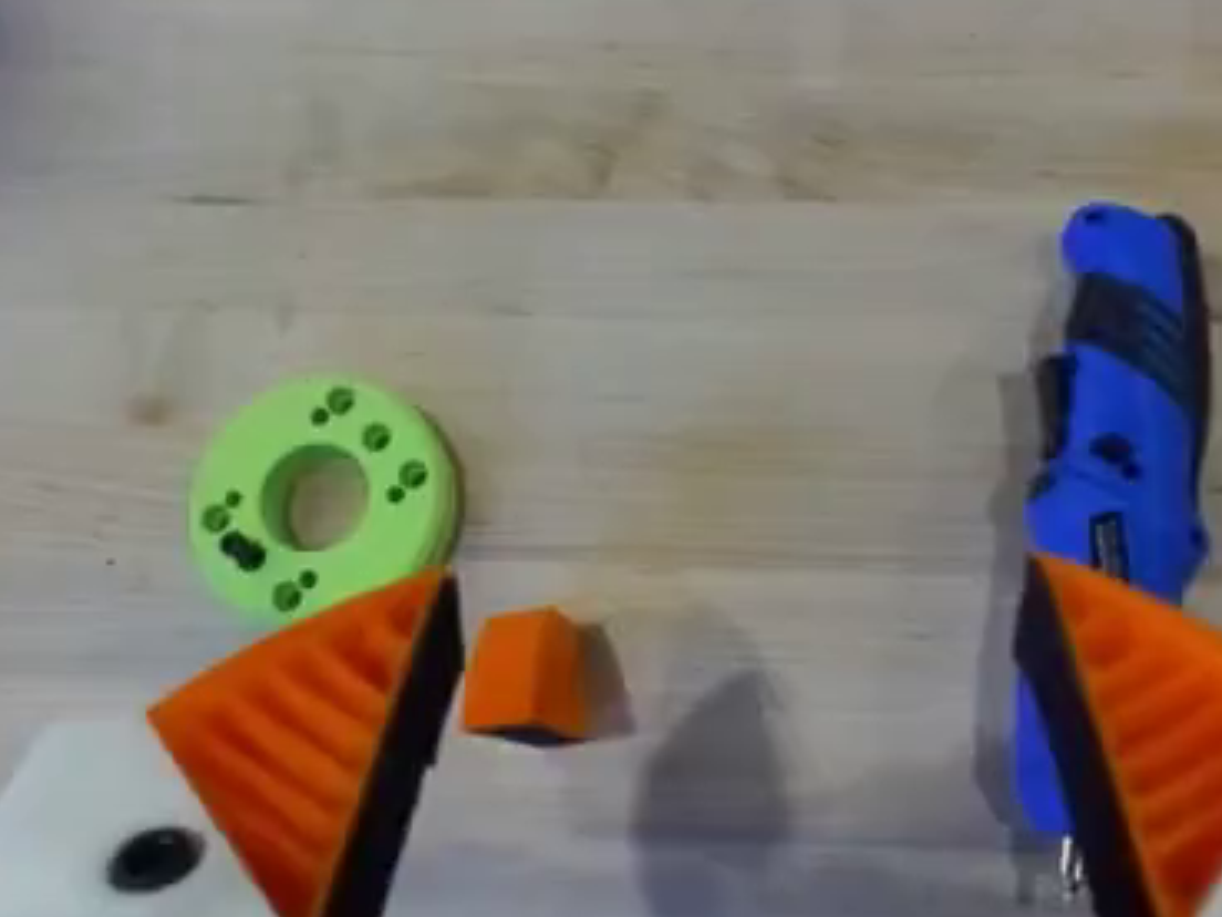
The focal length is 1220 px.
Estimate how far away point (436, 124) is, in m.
0.464
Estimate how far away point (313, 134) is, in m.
0.467
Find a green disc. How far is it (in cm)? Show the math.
Position in the image: (323, 420)
Opposite edges: (191, 539), (442, 443)
Apparent span = √((442 − 191)² + (539 − 443)²) = 269 px
True span ≈ 9.1 cm
Depth = focal length × true span ÷ apparent span = 1220 × 9.1 ÷ 269 = 41.3 cm
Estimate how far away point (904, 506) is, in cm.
41.6
